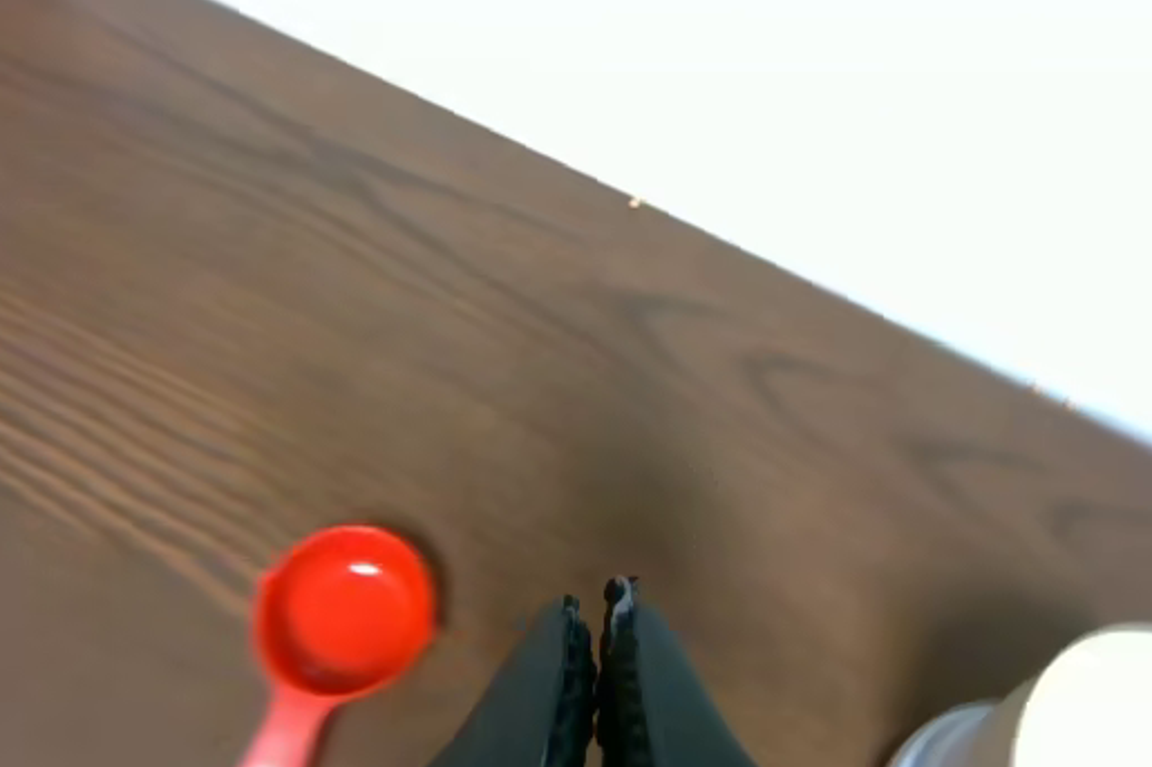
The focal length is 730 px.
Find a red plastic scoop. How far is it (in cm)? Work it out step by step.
Position in the image: (345, 609)
Edge pixels: (255, 608), (354, 698)
Span in pixels = √((354 - 255)² + (698 - 608)²) = 134 px
Physical span ≈ 5.0 cm
Depth = focal length · physical span / span in pixels = 730 · 5.0 / 134 = 27.2 cm
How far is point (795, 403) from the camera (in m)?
0.426
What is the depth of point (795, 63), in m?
0.393
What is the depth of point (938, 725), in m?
0.315
